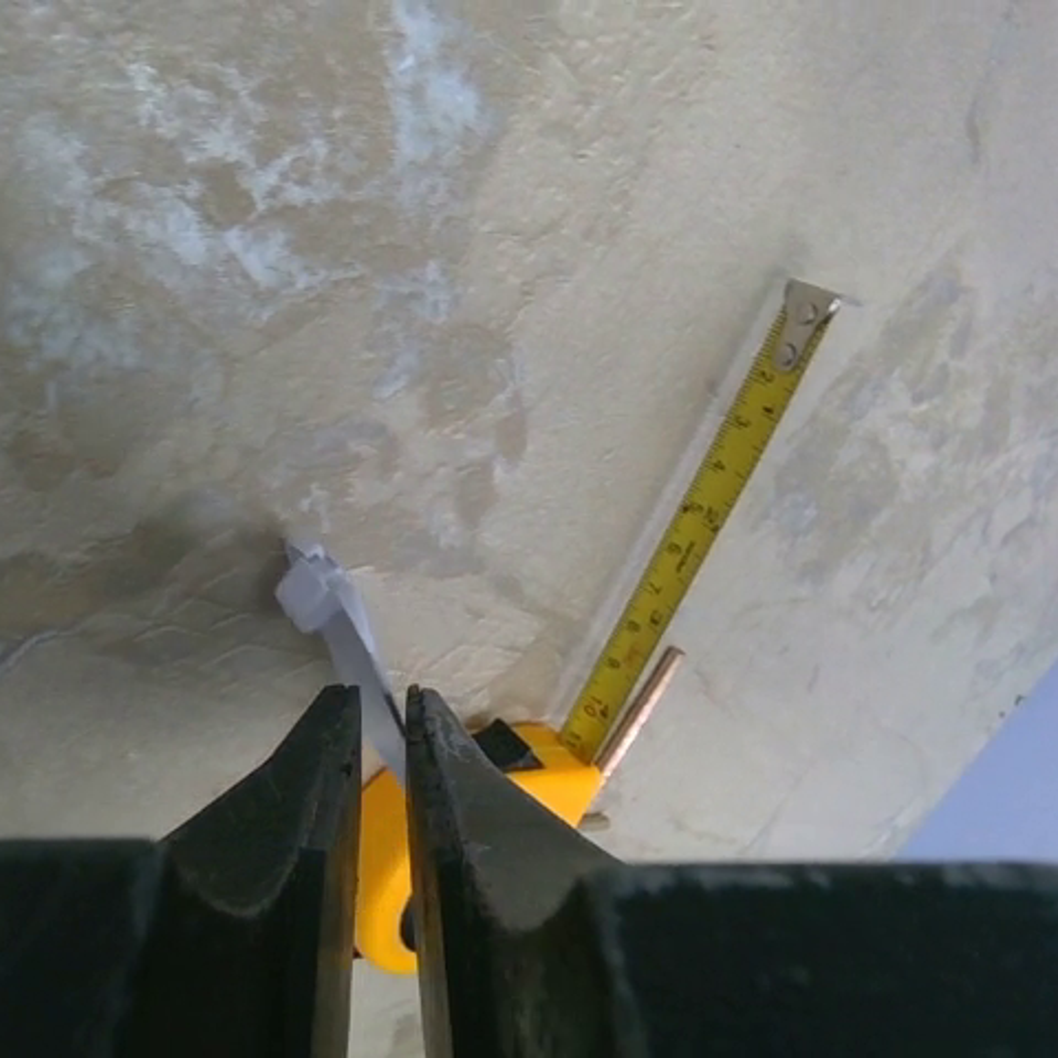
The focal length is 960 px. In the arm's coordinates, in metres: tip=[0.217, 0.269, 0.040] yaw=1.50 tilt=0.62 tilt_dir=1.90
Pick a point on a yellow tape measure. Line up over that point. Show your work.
Yellow tape measure: at (810, 303)
Spot straight below the gripper: (324, 645)
Error right in the image ~ 0.114 m
Error up in the image ~ 0.038 m
Image right, in the arm's axes = (cos(yaw), sin(yaw)) = (cos(1.50), sin(1.50)) = (0.071, 0.997)
Image up, in the arm's axes = (-sin(yaw), cos(yaw)) = (-0.997, 0.071)
Move = error right * image right + error up * image up = 0.114 * (0.071, 0.997) + 0.038 * (-0.997, 0.071) = (-0.030, 0.116) m
Goal = tip + move = (0.217, 0.269) + (-0.030, 0.116) = (0.187, 0.385) m
Distance to move = sqrt((-0.030)**2 + 0.116**2) = 0.120 m
Lined up to begin with (within 0.02 m)? 0.120 >= 0.02, so no
